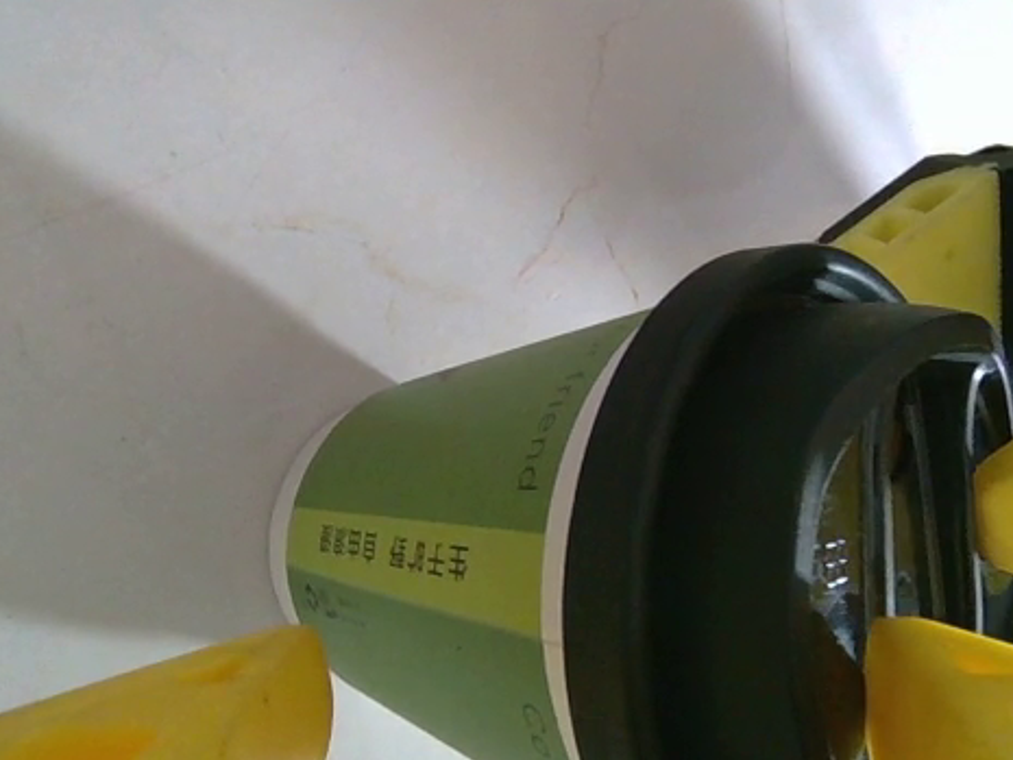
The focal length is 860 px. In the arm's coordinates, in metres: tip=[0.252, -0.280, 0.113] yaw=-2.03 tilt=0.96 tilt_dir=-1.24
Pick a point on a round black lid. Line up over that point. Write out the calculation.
Round black lid: at (750, 569)
Where the gripper would land: (590, 668)
Gap right in the image ≈ -0.001 m
Gap up in the image ≈ 0.011 m
Image right, in the arm's axes = (cos(yaw), sin(yaw)) = (cos(-2.03), sin(-2.03)) = (-0.443, -0.896)
Image up, in the arm's axes = (-sin(yaw), cos(yaw)) = (0.896, -0.443)
Move = gap right × image right + gap up × image up = -0.001 × (-0.443, -0.896) + 0.011 × (0.896, -0.443) = (0.010, -0.004) m
New position = tip + move = (0.252, -0.280) + (0.010, -0.004) = (0.262, -0.284) m
Length of the move = √(0.010² + (-0.004)²) = 0.011 m
Already lined up (within 0.02 m)? 0.011 < 0.02, so yes
